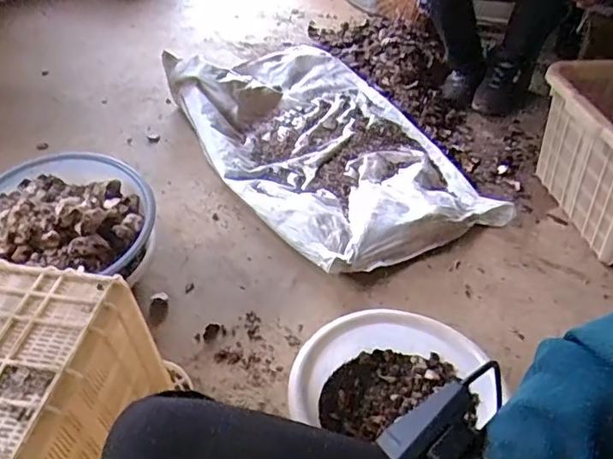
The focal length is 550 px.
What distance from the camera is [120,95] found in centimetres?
166.6

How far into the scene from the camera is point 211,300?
1069 millimetres

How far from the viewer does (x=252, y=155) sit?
142.6 cm

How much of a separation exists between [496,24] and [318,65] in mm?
741

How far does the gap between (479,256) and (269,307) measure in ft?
1.53

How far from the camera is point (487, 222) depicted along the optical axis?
125.6cm

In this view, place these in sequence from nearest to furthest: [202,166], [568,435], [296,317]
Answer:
[568,435] < [296,317] < [202,166]

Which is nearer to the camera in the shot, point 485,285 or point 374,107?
point 485,285

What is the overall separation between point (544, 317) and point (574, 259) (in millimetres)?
213

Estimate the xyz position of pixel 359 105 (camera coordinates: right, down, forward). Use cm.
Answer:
(15.2, -35.9, 159.3)

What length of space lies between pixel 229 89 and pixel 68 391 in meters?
1.10

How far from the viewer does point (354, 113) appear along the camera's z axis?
1569 millimetres

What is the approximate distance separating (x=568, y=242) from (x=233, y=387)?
81.2cm

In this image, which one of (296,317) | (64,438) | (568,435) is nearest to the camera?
(568,435)

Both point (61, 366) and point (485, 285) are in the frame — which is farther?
point (485, 285)

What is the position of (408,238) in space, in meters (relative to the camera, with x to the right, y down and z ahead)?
(0.214, 0.018, 1.155)

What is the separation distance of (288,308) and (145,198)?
1.109ft

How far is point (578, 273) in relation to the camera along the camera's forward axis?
3.788ft

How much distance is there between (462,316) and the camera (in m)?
1.05

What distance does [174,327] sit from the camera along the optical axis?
39.71 inches

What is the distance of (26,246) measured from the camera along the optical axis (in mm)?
908

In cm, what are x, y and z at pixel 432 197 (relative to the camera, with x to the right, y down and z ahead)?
(29.4, -7.4, 128.1)
